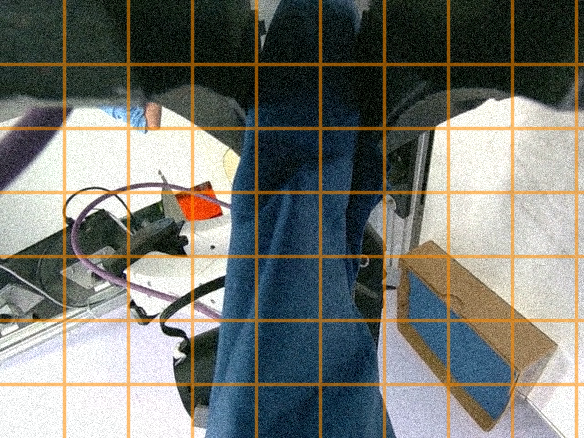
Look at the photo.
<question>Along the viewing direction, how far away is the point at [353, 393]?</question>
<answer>I'd estimate 6.3 centimetres.</answer>
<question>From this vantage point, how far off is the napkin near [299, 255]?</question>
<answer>It's about 6.7 centimetres away.</answer>
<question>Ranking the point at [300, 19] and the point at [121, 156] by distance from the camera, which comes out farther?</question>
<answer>Farther: the point at [121, 156]</answer>
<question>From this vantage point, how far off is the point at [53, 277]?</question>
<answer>The depth is 75.0 centimetres.</answer>
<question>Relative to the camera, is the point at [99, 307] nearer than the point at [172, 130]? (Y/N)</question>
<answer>Y</answer>
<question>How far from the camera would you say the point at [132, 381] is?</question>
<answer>The depth is 67.3 centimetres.</answer>
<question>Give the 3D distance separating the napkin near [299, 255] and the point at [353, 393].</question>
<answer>About 2.6 centimetres, straight-line.</answer>
